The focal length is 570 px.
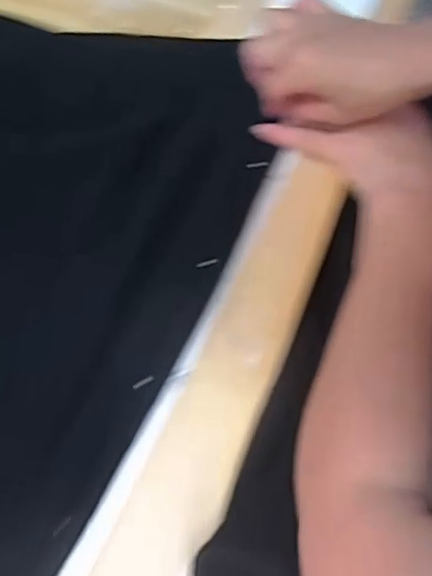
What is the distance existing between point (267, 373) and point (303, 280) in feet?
0.23

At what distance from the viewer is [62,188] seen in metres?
0.39

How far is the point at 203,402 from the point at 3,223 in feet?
0.60

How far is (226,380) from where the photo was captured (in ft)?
1.23

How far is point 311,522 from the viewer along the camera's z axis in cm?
27.7

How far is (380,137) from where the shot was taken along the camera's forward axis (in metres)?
0.39

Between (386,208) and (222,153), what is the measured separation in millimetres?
127

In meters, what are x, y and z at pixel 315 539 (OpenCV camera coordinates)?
(0.042, 0.106, 0.268)

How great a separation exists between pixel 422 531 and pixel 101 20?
45.3 cm

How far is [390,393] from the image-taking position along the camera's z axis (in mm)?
291

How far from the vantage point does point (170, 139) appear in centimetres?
41.3

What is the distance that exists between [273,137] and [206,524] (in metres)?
0.26

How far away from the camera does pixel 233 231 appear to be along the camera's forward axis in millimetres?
410

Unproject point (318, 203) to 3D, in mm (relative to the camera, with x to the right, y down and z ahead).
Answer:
(71, -63, 404)

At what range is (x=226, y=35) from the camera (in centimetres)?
46.7

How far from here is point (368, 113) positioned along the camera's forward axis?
36.6 centimetres

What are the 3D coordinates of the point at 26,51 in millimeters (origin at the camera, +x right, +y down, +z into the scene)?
(-152, -190, 422)
